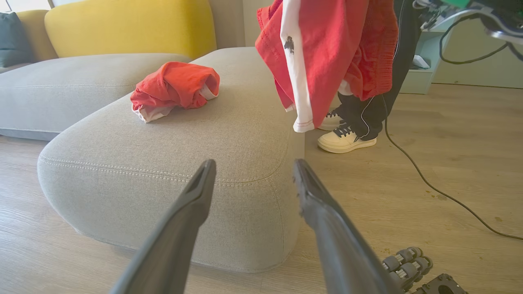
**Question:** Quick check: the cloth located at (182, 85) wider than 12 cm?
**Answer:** no

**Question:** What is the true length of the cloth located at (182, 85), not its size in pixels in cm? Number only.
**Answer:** 17.6

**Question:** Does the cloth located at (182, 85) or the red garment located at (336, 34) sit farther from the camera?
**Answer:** cloth

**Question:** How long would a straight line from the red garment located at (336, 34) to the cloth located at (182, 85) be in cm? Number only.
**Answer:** 28.5

